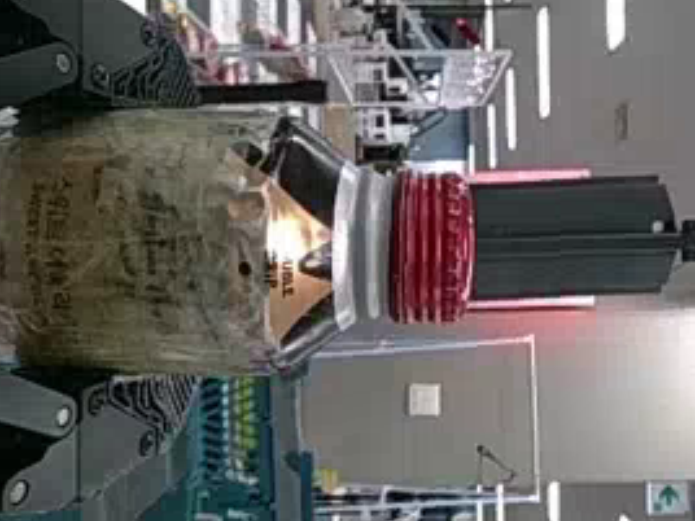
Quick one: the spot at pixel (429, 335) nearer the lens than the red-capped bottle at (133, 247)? No
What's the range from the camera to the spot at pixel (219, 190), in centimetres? 12.8 cm
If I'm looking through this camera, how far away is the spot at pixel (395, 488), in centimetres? 230.0 cm
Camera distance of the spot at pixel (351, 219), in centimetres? 13.7 cm
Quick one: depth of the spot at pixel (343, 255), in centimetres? 13.5 cm
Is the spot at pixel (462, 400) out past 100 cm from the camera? Yes
